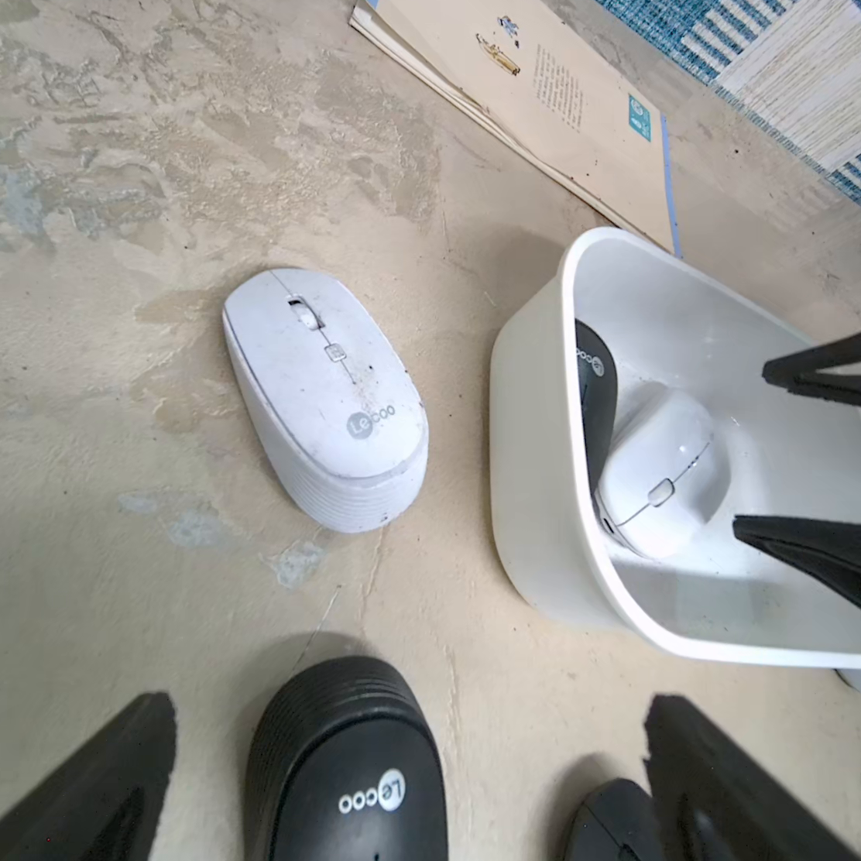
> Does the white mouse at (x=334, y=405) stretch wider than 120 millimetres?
No.
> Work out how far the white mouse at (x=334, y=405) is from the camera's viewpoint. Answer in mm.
175
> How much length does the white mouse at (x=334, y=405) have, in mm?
97
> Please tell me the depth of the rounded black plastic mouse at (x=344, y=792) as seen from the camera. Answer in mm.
139
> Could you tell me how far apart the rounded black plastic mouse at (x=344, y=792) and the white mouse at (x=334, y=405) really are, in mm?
105
